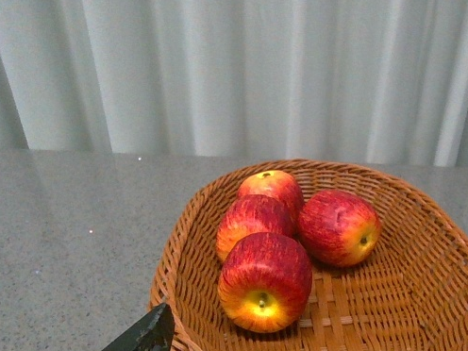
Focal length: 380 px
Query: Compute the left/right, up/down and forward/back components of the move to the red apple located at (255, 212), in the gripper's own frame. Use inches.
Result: In the end effector's own frame, reaching the red apple located at (255, 212) takes a move of 1.5 inches to the left, 2.9 inches down and 7.8 inches forward.
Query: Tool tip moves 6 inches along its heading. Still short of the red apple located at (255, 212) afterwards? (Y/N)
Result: Y
